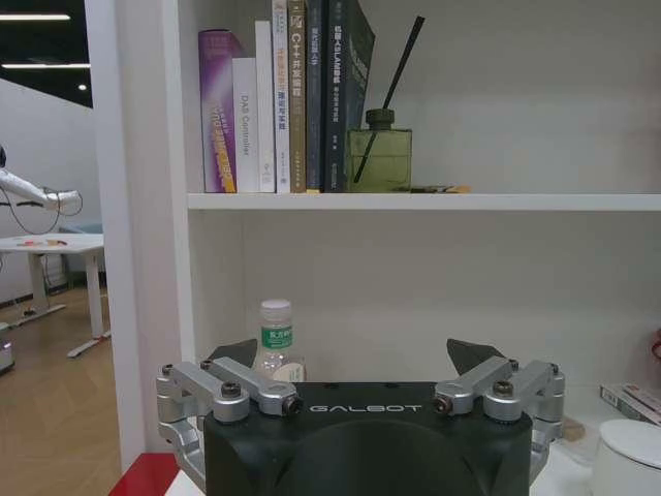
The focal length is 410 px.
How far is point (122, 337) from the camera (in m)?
0.777
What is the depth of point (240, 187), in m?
0.538
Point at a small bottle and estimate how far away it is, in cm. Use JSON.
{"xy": [386, 171], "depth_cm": 58.0}
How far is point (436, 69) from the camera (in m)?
0.677
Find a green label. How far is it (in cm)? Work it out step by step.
Pixel: (279, 338)
Endpoints: (262, 338), (291, 337)
Apparent size = √((291 − 262)² + (338 − 337)²) = 29 px
Real size ≈ 3.8 cm
Depth = focal length × real size / apparent size = 410 × 3.8 / 29 = 53.7 cm
